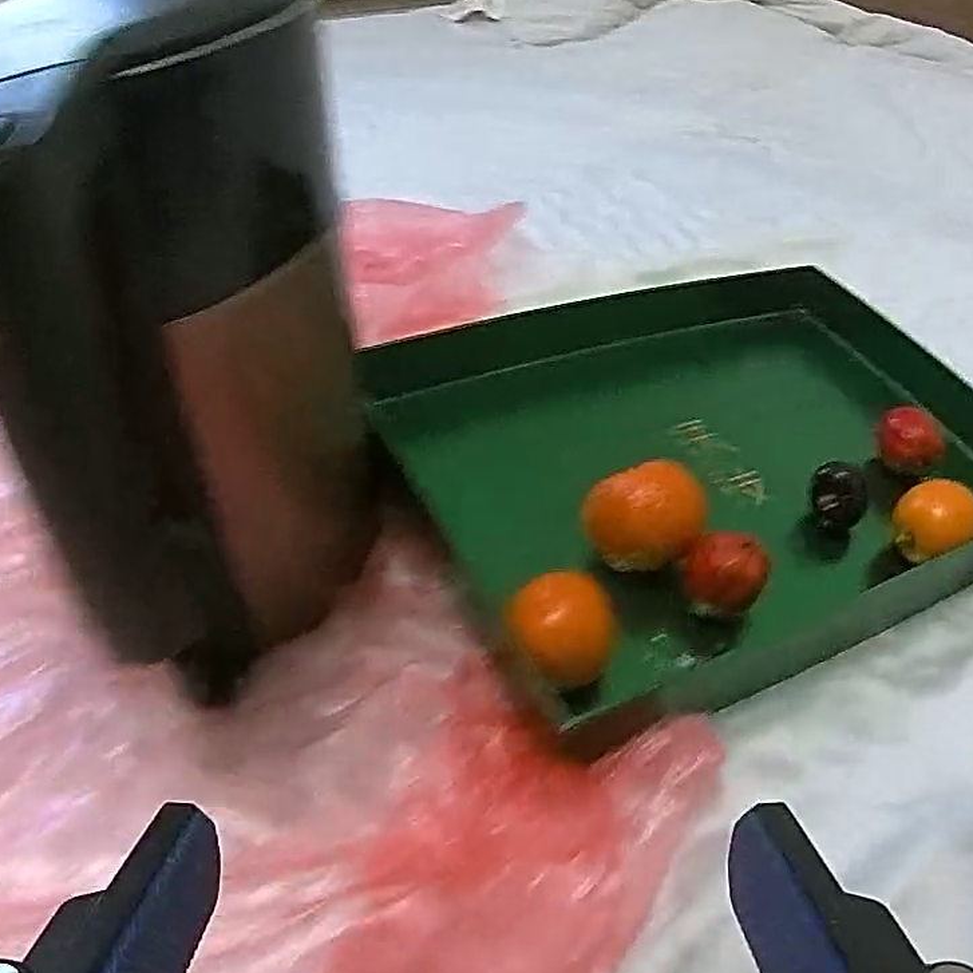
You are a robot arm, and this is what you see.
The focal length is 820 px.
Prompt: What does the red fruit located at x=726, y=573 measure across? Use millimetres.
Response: 33

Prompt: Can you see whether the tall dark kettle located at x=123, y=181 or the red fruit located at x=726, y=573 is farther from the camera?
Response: red fruit

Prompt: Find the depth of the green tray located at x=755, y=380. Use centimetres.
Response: 40.9

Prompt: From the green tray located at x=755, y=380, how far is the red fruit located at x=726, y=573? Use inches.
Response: 7.0

